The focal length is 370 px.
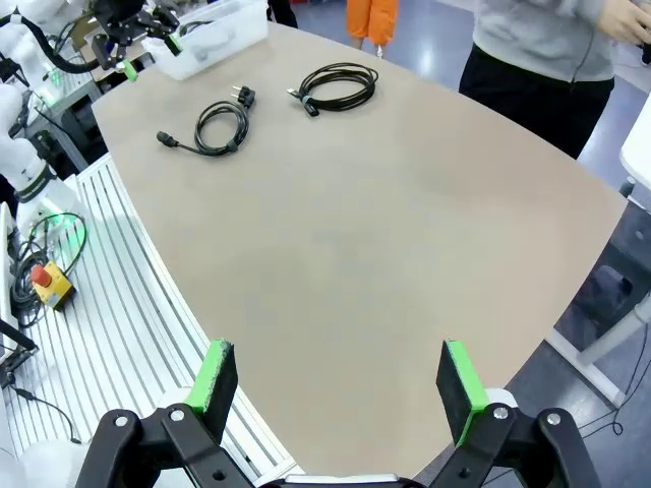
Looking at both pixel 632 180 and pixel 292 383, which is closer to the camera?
pixel 292 383

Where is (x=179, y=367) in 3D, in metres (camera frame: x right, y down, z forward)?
(-0.249, 0.195, 0.565)

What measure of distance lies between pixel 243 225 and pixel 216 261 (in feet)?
0.221

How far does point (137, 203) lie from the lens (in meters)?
0.582

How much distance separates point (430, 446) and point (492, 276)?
0.701 ft

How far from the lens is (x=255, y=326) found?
0.423 m

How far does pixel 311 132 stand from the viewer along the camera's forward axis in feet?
2.004

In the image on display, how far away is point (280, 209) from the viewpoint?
0.522m

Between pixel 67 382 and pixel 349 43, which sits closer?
pixel 67 382

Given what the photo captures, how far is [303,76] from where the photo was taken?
733 millimetres

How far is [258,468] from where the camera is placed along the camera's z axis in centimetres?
46.0

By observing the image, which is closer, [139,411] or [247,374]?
[247,374]

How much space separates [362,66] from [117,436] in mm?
757

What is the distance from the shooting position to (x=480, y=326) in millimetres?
383

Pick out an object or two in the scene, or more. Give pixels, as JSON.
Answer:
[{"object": "clear plastic bin", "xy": [209, 36]}]

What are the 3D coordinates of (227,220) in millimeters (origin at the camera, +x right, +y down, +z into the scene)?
(-147, -47, 525)

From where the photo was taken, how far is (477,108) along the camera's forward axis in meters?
0.595

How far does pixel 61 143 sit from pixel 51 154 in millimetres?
773
